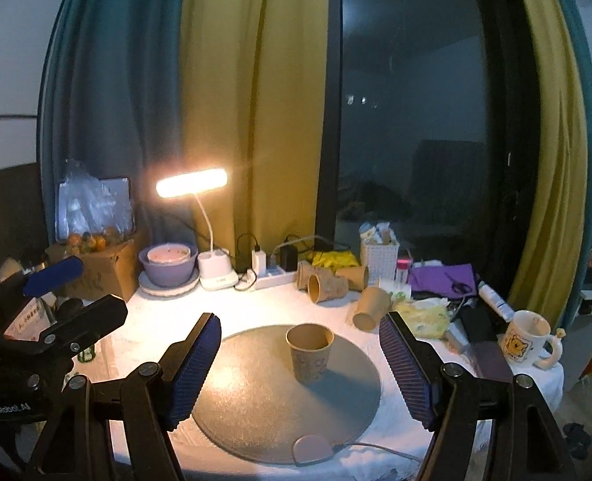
Okay, the spot at (493, 57) versus the spot at (488, 435): which one's closer to the camera?
Answer: Pretty sure it's the spot at (488, 435).
depth from camera for the spot at (201, 336)
Answer: 3.6 inches from the camera.
What is the distance between the camera and the spot at (431, 153)?
Answer: Around 34.7 inches.
